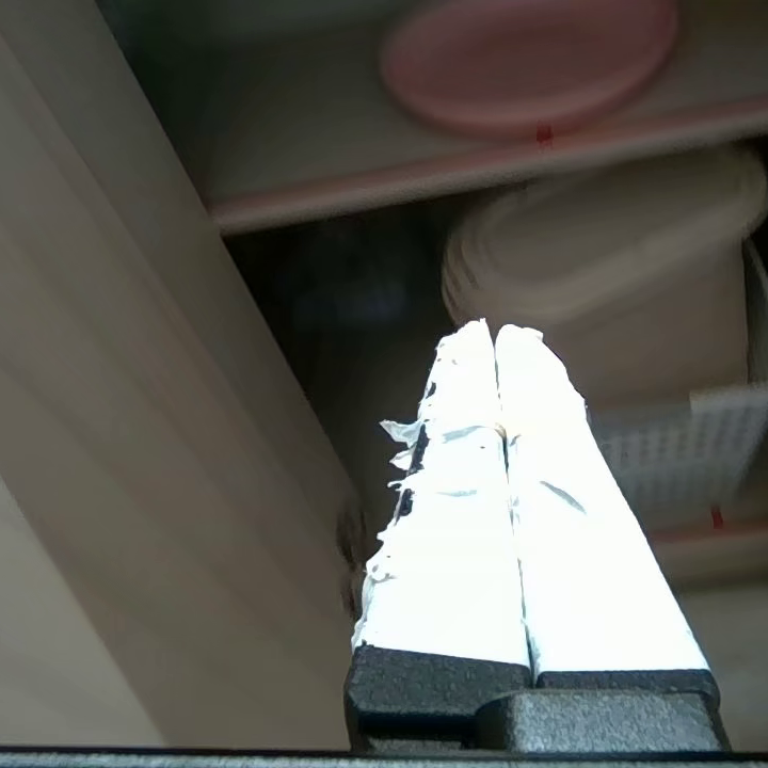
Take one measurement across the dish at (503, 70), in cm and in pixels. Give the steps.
Real span ≈ 18.8 cm
Endpoints: (380, 70), (658, 70)
Span in the image = 658 - 380 = 278 px
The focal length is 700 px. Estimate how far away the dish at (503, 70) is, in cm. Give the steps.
Distance from the camera = focal length * real span / span in the image = 700 * 18.8 / 278 = 47.3 cm
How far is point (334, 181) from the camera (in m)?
0.445
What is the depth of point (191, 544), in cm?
35.9
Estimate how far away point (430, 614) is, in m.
0.071
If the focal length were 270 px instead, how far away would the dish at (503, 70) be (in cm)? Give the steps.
Distance from the camera = focal length * real span / span in the image = 270 * 18.8 / 278 = 18.3 cm
